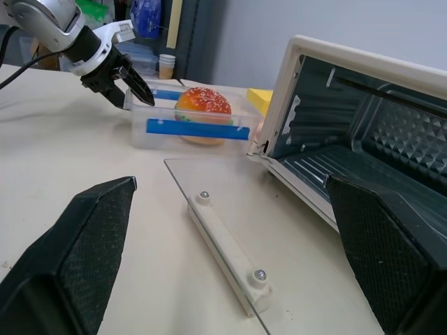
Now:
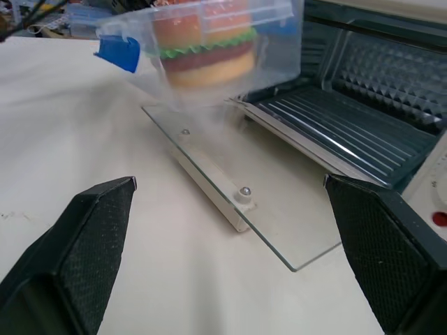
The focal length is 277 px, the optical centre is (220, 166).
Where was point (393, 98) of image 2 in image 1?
[429, 167]
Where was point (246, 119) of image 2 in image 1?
[270, 175]
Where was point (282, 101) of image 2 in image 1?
[308, 159]
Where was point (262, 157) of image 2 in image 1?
[283, 222]
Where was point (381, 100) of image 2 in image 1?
[416, 167]
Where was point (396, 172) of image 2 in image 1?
hidden
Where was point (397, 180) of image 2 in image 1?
hidden
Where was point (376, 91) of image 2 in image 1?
[410, 158]
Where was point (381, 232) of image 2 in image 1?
on the gripper
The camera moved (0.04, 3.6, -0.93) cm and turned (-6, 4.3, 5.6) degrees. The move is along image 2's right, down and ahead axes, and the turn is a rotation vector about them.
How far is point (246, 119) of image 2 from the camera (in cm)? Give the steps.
Same point in image 1: (270, 175)
Lens distortion: small
Without the rotation = (270, 175) rotated by (6, -4.3, -5.6) degrees = (248, 142)
Shift in y = 142 - 119 = 23 px
Pixels from centre = 142 - 166 = -24 px
Depth = (focal length × move down - pixels from centre × move ahead) / shift = (277 × 3.6 - (-24) × (-0.93)) / 23 = (997.2 - 22.32) / 23 = 974.88 / 23 = 42.4 cm
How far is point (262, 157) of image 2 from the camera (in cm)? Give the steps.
Same point in image 1: (283, 222)
Lens distortion: small
Without the rotation = (283, 222) rotated by (6, -4.3, -5.6) degrees = (264, 187)
Shift in y = 187 - 157 = 30 px
Pixels from centre = 187 - 166 = 21 px
Depth = (focal length × move down - pixels from centre × move ahead) / shift = (277 × 3.6 - 21 × (-0.93)) / 30 = (997.2 - (-19.53)) / 30 = 1016.73 / 30 = 33.9 cm
